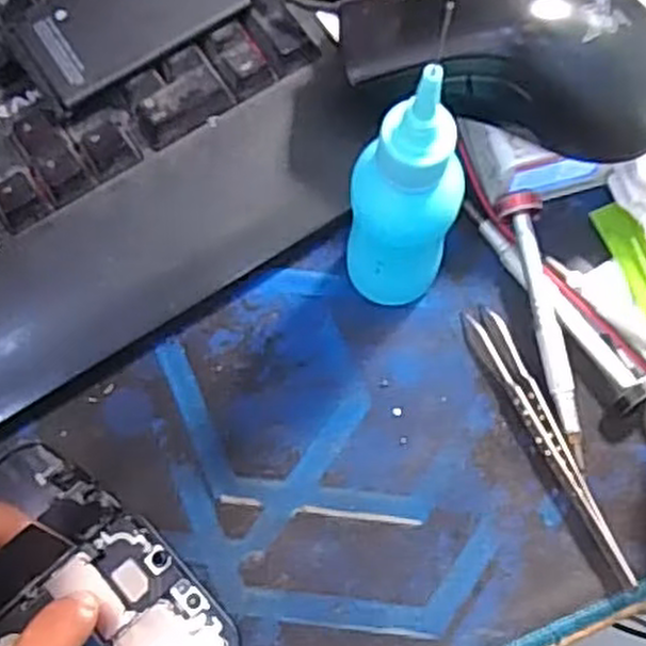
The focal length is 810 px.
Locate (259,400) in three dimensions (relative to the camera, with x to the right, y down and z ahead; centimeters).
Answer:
(-2.4, 3.0, 30.7)

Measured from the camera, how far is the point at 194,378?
311 millimetres

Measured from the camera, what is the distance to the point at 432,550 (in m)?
0.287

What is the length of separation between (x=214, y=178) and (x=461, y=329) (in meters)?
0.111

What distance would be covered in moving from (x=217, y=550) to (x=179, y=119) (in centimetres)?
16.3

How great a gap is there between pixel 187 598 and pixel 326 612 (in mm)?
50

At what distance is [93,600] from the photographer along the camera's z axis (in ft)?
0.890

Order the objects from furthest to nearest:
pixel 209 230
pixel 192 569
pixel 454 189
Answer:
pixel 209 230 > pixel 192 569 > pixel 454 189

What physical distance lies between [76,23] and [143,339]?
0.405 ft

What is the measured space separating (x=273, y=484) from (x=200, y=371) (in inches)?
2.08

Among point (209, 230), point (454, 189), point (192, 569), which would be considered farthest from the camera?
point (209, 230)

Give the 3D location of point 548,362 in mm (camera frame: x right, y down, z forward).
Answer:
(84, 15, 301)

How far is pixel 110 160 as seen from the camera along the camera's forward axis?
1.028ft

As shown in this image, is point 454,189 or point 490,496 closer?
point 454,189

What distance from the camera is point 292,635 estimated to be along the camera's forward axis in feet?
0.911

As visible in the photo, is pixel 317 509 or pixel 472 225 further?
pixel 472 225

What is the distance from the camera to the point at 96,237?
0.309 metres

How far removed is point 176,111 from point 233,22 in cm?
4.4

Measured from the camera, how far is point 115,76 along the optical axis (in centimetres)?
31.7

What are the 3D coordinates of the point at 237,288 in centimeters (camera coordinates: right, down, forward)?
(-3.4, -1.3, 32.3)

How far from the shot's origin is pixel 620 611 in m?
0.282

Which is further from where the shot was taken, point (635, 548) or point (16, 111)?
point (16, 111)

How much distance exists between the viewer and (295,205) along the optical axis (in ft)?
1.041
